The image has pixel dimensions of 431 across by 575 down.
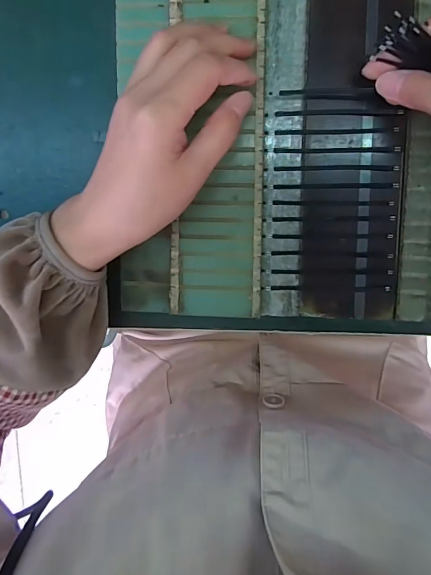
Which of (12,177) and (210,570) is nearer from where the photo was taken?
(210,570)

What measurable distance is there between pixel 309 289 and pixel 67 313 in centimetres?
16.1

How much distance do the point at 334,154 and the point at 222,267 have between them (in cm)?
11.0

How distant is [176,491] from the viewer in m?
0.231

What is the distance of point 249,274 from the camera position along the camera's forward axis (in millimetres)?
272

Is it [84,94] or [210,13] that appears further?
[84,94]

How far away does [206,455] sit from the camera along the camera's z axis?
0.254 metres

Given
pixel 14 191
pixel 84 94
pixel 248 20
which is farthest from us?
pixel 14 191

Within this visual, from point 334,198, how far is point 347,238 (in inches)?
1.14

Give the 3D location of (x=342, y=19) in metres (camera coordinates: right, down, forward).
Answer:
(0.083, -0.174, 0.220)

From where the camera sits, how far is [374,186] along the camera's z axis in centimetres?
25.0

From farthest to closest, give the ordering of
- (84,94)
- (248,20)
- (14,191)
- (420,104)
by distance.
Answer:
(14,191) > (84,94) > (248,20) > (420,104)

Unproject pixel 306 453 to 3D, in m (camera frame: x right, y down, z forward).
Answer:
(0.052, 0.090, 0.238)

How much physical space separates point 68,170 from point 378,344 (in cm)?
35.9

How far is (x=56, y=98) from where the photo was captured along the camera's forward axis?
25.9 cm

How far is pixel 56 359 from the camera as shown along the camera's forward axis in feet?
0.847

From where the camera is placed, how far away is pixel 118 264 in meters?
0.285

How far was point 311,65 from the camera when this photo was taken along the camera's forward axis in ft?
0.759

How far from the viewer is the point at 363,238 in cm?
26.1

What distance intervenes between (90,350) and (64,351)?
0.065ft

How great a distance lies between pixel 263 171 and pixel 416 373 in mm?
308

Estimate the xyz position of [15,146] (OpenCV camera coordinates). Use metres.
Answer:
(-0.146, -0.104, 0.271)

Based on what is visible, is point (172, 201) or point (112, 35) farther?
point (112, 35)
